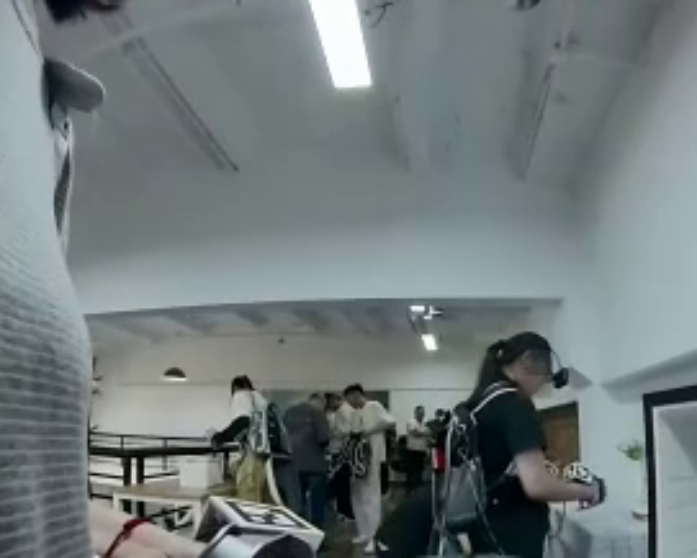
How far apart are the spot at x=577, y=520 and the spot at x=456, y=104 in real space, point to point? I need it in centimeters. Return JSON. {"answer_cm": 263}
I'd like the distance from the camera to the spot at x=371, y=16. I need it in centimeters. Return JSON. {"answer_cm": 192}
Which object lies further away from the lens, the spot at x=577, y=520 or the spot at x=237, y=366? Return JSON. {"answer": "spot at x=237, y=366"}
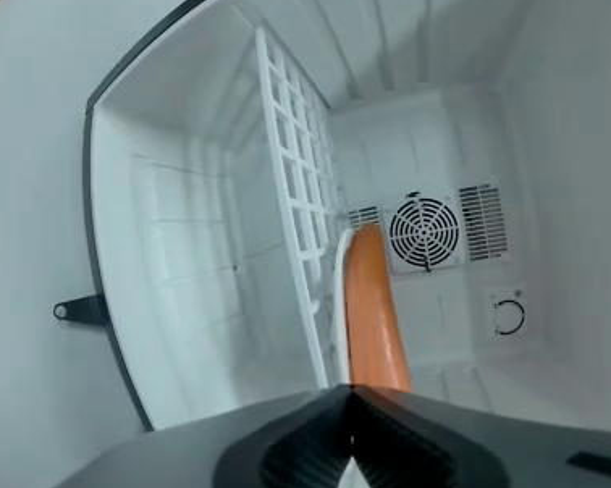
How far apart are the spot at x=222, y=383 and the spot at x=464, y=343 in real space, point to point? I need it in centimeters. Return JSON. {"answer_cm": 31}
I'd like the distance from the camera to the spot at x=464, y=343. I need it in centimeters. Return JSON. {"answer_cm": 25}
Which object lies further away from the lens, the spot at x=340, y=277 or the spot at x=172, y=259? Return JSON. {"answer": "spot at x=172, y=259"}
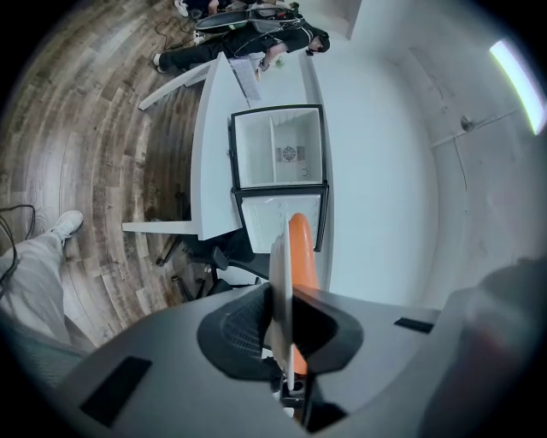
How far apart are the spot at x=174, y=167 and the spot at x=249, y=160 in real space, point to point? I need it in centimeters. Return JSON. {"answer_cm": 78}
I'd like the distance from the camera to the spot at x=286, y=179. I need it in centimeters. Return JSON. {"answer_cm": 82}
Which object lies further away from the lens, the spot at x=174, y=167 or the spot at x=249, y=160? Return JSON. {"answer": "spot at x=174, y=167"}
